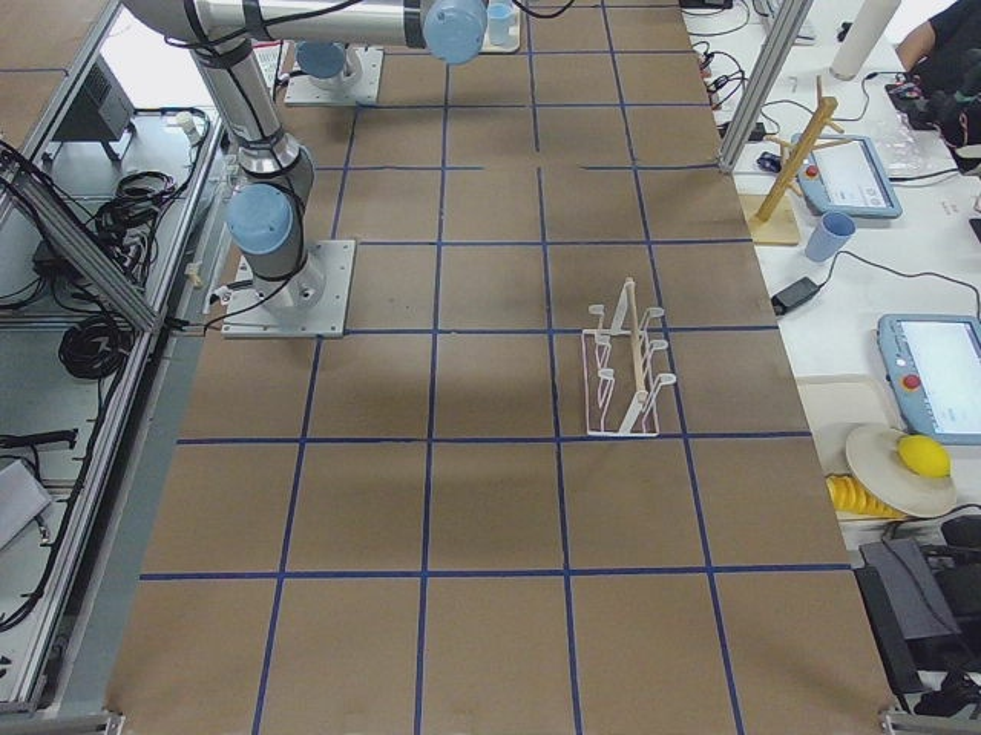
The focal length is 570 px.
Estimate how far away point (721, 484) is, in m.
1.015
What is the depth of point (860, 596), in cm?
92.1
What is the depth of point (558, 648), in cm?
88.8
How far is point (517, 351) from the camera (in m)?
1.156
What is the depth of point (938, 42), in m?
1.861
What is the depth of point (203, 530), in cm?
98.4
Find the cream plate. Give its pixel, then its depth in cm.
(874, 457), 108.8 cm
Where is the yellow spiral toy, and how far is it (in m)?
(846, 495), 1.042 m
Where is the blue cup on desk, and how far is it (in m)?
(834, 228), 1.310 m
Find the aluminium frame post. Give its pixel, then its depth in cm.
(787, 31), 110.0 cm
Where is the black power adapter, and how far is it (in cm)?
(805, 288), 130.3 cm
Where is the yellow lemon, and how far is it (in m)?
(923, 454), 1.042 m
